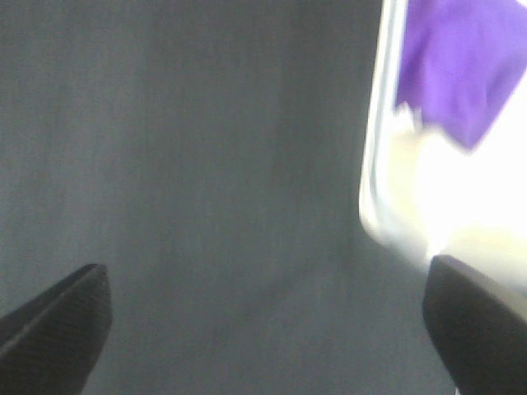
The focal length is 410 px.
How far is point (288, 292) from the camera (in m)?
0.398
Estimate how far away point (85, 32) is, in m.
0.467
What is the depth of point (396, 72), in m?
0.418
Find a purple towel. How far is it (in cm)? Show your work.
Pixel: (464, 63)
Opposite edges: (401, 64), (520, 77)
Size in the image = sqrt((520 - 401)**2 + (77 - 64)**2) = 120 px
Physical size ~ 11.6 cm
Depth = focal length * physical size / size in the image = 410 * 11.6 / 120 = 39.6 cm
